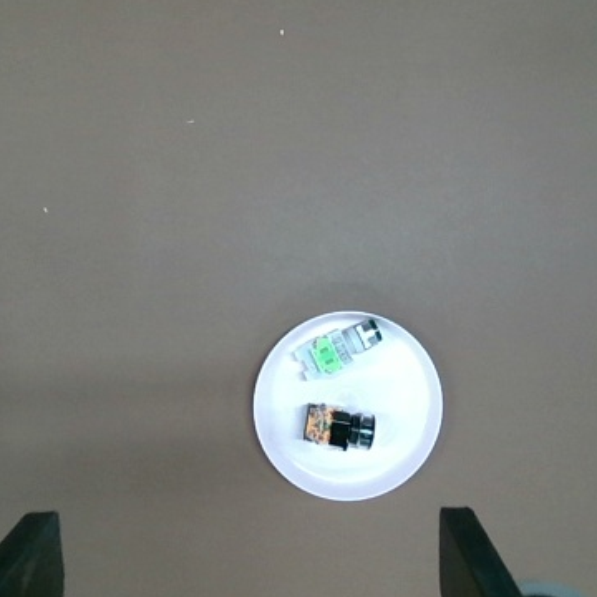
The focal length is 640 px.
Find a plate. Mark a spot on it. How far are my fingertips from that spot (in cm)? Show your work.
Where the fingertips would meet: at (249, 521), depth ≈ 16.4 cm
Plate: at (405, 418), depth ≈ 63.9 cm
Ahead = object depth - fingertip depth = 63.9 - 16.4 = 47.5 cm
Right of the fingertips ≈ 12.3 cm
Down from the fingertips ≈ 7.1 cm
Total distance = sqrt(ahead^2 + right^2 + down^2) = sqrt(47.5^2 + 12.3^2 + 7.1^2) = 49.6 cm
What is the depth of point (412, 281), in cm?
64.6
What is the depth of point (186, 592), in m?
0.633
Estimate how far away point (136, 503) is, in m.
0.632
